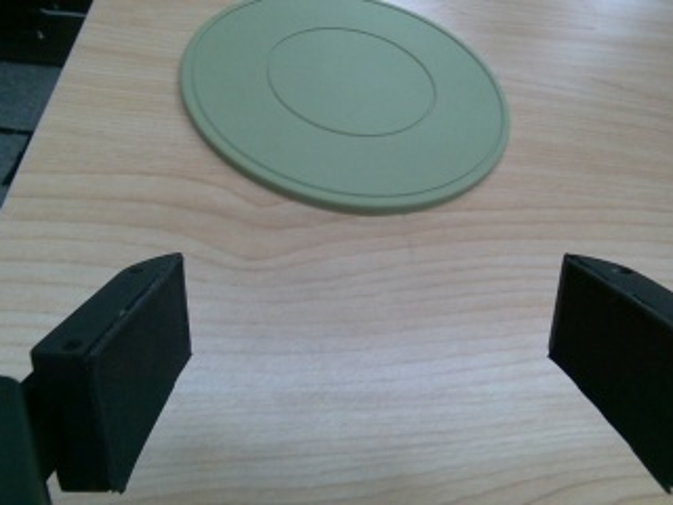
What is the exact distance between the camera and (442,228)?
18.5 centimetres

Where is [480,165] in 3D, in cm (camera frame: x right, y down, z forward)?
(6.3, -3.8, 20.2)

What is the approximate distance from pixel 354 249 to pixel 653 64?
0.829 feet

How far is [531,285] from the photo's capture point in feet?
0.577

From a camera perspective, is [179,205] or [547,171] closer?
[179,205]

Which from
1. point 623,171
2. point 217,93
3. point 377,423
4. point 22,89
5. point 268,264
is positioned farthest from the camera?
point 22,89

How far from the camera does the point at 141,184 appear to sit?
173 millimetres

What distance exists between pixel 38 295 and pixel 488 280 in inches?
6.13

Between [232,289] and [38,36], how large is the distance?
131.1 centimetres

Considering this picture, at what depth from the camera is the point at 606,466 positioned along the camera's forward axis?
143 millimetres

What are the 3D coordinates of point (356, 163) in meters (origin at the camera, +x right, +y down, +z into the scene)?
(0.008, -0.037, 0.191)

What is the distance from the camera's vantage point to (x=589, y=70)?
10.63 inches

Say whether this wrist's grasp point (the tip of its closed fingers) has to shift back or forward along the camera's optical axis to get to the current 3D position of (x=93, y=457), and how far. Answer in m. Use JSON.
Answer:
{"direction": "back", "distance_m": 0.049}

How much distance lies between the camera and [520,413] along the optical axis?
5.81 inches

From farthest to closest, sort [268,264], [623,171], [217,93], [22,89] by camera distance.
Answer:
1. [22,89]
2. [623,171]
3. [217,93]
4. [268,264]

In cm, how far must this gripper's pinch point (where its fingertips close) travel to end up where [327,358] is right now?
4.4

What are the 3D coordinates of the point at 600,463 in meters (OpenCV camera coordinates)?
(0.083, 0.066, 0.143)

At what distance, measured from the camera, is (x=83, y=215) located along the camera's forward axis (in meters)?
0.162

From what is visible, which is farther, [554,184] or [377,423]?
[554,184]

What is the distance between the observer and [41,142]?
6.94 inches

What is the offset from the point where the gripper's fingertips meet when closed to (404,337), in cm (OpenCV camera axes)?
(1.5, 2.1, 4.2)

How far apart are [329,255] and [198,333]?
2.11 inches

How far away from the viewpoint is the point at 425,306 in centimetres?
16.4

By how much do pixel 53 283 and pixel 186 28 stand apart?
0.496 ft

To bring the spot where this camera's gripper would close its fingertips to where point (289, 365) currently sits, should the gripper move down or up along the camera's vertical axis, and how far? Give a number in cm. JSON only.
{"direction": "down", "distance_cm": 2.8}

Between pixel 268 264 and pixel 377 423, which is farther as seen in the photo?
pixel 268 264

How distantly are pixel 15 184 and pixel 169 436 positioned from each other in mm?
111
